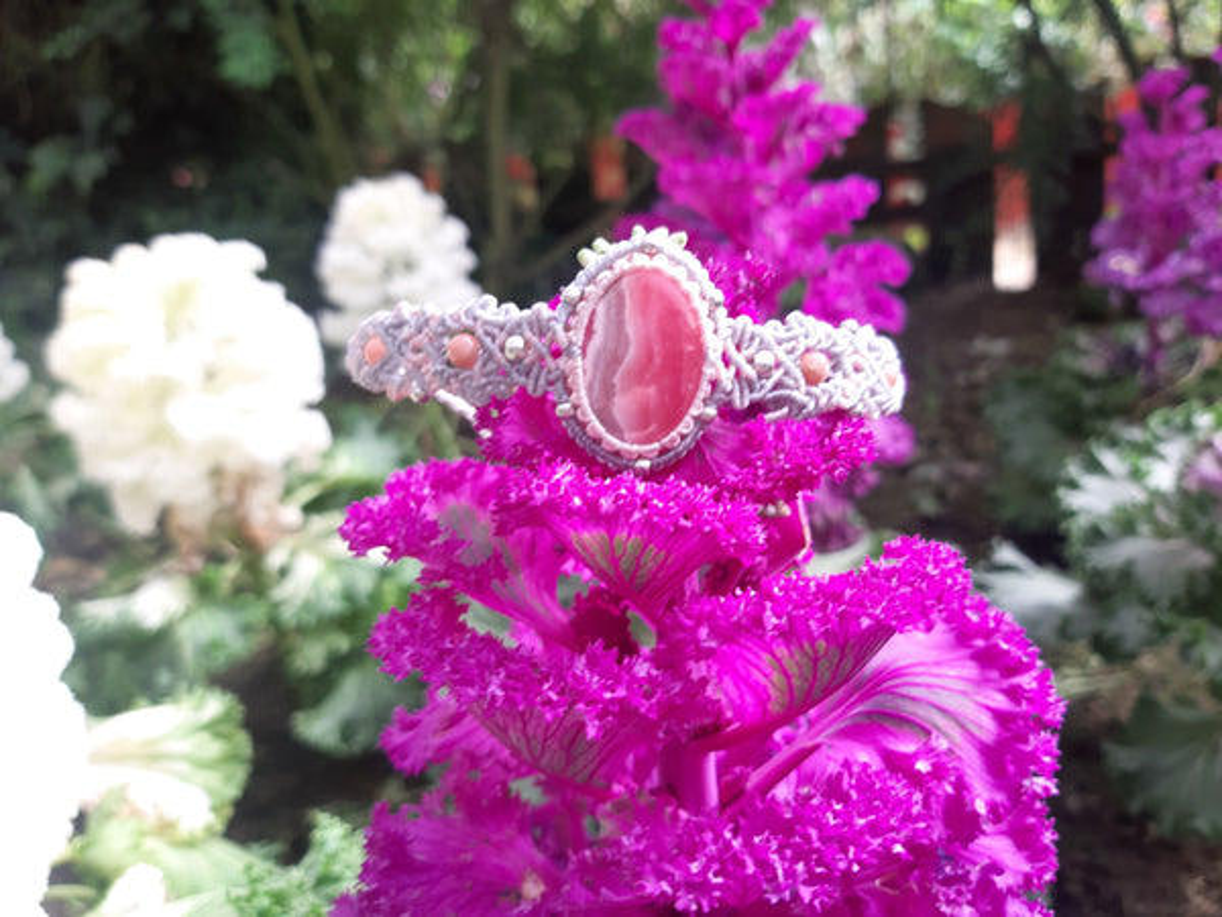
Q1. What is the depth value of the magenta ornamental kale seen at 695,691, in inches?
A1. The depth is 7.6 inches.

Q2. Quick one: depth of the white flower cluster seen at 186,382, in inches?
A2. It's roughly 14.6 inches from the lens.

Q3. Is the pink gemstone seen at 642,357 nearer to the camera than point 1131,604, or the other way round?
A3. Closer: the pink gemstone seen at 642,357

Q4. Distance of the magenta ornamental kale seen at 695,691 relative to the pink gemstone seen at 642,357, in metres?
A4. Around 0.042 metres.

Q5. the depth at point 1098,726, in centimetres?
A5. Point 1098,726 sits about 41.9 centimetres away.

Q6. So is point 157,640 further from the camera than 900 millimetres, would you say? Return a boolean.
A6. False

